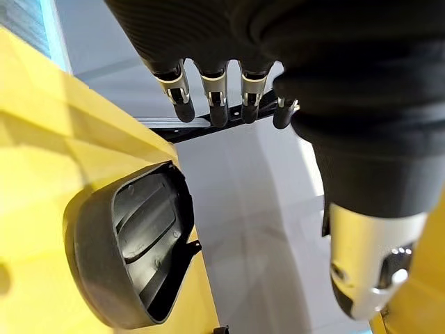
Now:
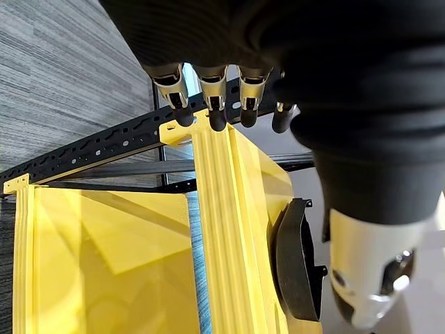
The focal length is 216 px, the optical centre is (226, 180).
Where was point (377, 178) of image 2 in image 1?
on the gripper
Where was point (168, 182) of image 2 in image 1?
hidden
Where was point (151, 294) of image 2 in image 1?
out of view
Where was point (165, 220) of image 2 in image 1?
out of view
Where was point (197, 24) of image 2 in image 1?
on the gripper
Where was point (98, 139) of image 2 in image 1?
out of view
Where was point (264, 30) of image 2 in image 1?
on the gripper
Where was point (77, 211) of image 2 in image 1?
out of view
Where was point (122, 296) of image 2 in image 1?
out of view
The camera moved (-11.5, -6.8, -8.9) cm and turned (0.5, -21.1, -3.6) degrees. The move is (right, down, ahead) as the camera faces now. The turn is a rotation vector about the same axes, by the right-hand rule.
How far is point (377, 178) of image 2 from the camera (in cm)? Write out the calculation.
Match in image 1: it moves with the camera, so can't triangulate
Estimated depth ≈ 5.4 cm
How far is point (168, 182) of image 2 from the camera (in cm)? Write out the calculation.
Match in image 1: hidden, so can't triangulate
Estimated depth ≈ 89.0 cm
